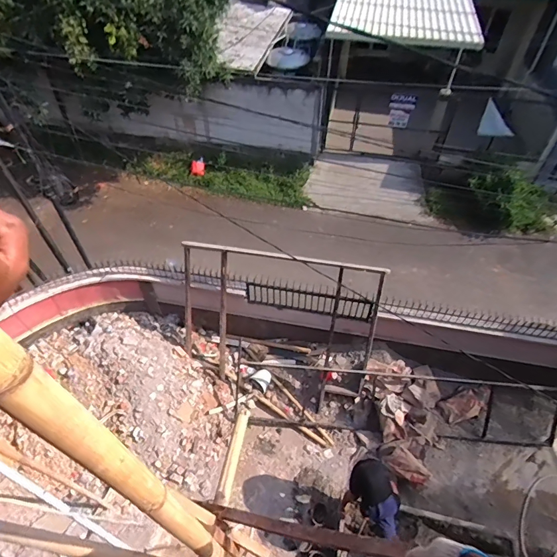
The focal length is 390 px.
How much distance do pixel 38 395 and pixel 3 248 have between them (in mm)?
206

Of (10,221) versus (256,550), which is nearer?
(10,221)

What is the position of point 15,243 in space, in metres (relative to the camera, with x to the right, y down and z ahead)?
(-0.209, -0.028, 0.309)

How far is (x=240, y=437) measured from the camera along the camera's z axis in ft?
5.55

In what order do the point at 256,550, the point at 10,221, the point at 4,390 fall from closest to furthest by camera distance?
1. the point at 10,221
2. the point at 4,390
3. the point at 256,550

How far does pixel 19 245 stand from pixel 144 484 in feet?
1.75

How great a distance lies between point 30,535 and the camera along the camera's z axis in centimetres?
134.0

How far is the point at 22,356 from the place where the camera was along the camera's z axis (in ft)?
1.34

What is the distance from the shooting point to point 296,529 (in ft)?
3.86

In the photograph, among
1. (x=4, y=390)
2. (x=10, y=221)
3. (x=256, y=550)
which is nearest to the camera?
(x=10, y=221)

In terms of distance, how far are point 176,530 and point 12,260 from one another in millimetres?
826

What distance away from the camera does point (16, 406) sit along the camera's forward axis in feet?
1.38

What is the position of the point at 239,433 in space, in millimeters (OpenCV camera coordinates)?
(-174, 682, 1712)

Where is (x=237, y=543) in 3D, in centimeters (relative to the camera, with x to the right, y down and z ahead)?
(-15.1, 96.3, 141.4)

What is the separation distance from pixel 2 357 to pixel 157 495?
0.48 metres

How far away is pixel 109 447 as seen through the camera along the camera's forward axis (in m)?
0.57

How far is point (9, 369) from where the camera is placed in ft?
1.29

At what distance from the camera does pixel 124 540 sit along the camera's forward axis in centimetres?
232.2

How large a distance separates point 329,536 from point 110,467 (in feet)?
2.57

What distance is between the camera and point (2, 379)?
0.39 metres

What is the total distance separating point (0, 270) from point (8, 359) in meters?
0.15
